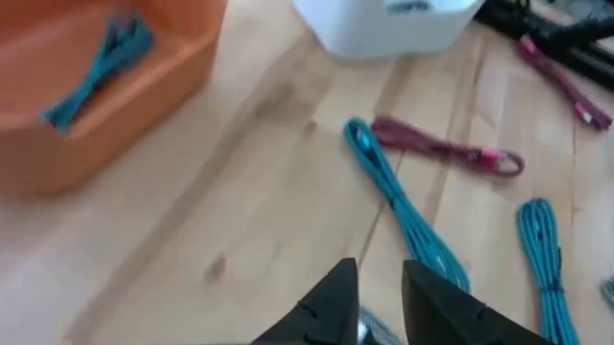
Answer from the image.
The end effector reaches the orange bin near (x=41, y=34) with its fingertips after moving 240 millimetres to the left, 84 millimetres up and 204 millimetres forward.
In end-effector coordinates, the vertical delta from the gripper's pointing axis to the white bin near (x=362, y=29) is 96 millimetres up.
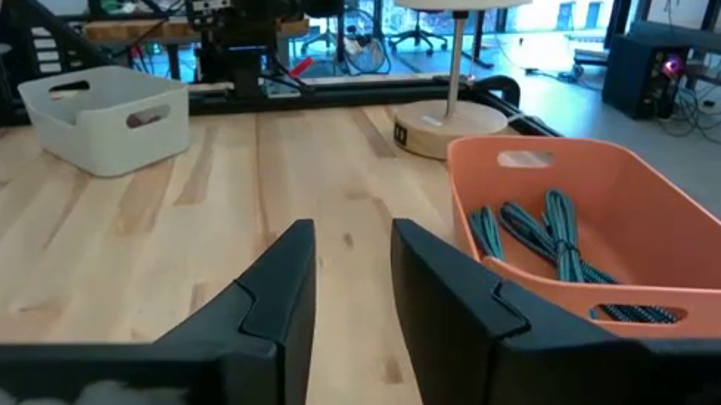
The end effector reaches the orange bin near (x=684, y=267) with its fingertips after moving 222 millimetres to the right, 112 millimetres down and 164 millimetres forward.
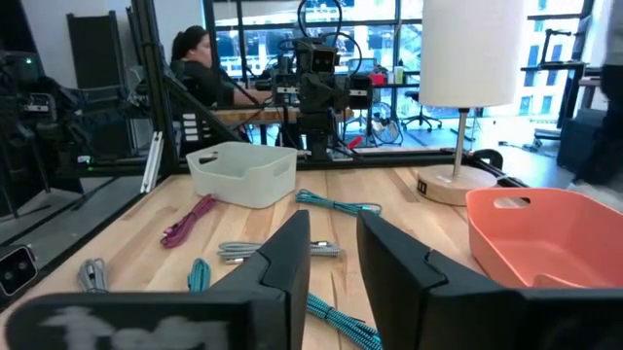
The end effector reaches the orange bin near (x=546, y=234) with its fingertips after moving 298 millimetres to the right, 164 millimetres down and 260 millimetres forward.
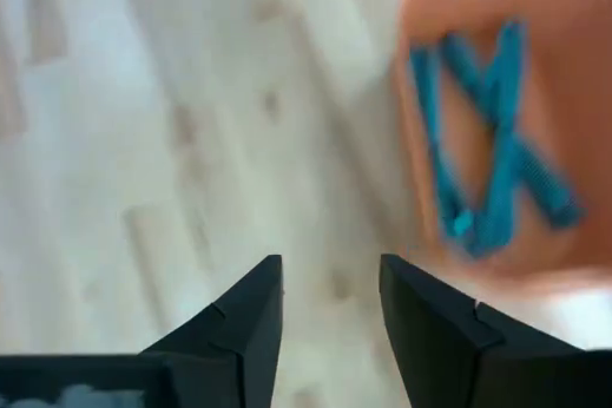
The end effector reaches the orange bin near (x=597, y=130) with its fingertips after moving 191 millimetres to the right, 15 millimetres up and 169 millimetres forward.
